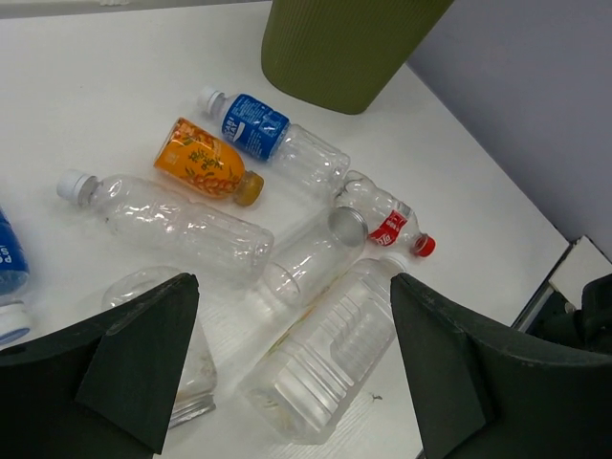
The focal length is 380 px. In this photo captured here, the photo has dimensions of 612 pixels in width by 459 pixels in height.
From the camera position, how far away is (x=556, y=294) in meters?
0.608

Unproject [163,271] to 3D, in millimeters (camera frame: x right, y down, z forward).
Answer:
(-148, 37, 381)

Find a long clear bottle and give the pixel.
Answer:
[182, 226]

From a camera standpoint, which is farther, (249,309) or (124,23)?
(124,23)

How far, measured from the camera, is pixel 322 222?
44.6 centimetres

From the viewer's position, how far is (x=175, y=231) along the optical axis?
14.32 inches

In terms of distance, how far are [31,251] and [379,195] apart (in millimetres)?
378

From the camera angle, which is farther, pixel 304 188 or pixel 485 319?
pixel 304 188

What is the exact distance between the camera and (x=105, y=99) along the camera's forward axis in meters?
0.456

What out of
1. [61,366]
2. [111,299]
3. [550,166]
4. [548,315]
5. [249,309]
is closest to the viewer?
[61,366]

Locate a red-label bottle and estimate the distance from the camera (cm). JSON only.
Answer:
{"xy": [387, 220], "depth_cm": 47.7}

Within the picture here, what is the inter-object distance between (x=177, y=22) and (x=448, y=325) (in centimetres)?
64.2

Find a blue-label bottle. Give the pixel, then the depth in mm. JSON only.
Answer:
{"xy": [273, 140], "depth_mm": 463}

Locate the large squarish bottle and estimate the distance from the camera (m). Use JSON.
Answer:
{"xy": [334, 349], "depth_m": 0.334}

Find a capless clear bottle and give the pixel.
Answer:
(311, 253)

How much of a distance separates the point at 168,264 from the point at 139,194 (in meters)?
0.078

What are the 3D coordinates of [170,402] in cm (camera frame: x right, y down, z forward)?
(-4.4, 5.4, 11.9)

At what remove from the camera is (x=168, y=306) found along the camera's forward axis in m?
0.117

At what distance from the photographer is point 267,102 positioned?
56.5cm

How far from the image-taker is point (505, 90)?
72.2 cm

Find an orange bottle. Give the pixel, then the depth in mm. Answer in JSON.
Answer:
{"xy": [201, 161], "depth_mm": 396}

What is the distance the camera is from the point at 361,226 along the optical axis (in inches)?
17.47

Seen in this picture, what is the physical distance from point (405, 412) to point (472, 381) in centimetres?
38.5
